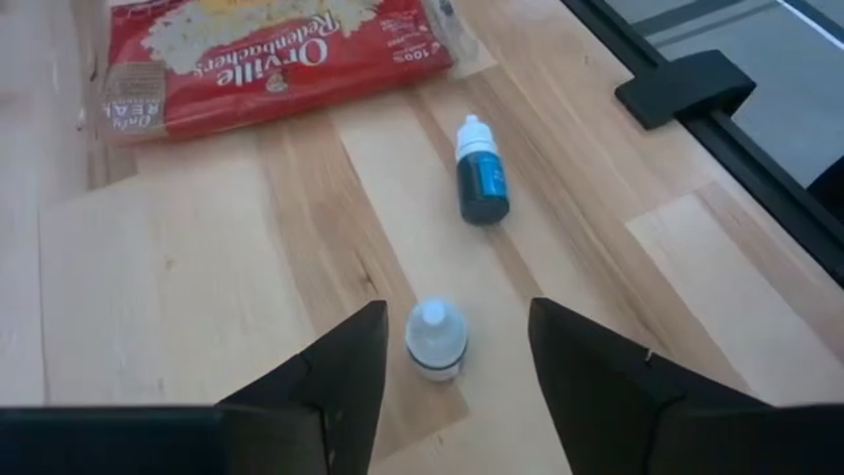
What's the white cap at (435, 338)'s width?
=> Approximately 1.9 centimeters.
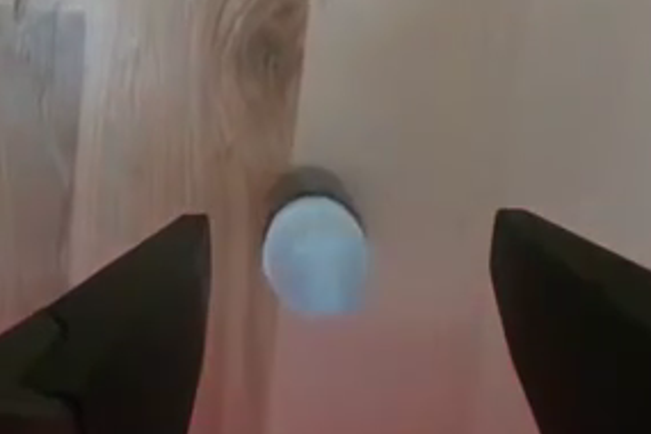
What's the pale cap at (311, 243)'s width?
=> Approximately 1.8 centimeters.
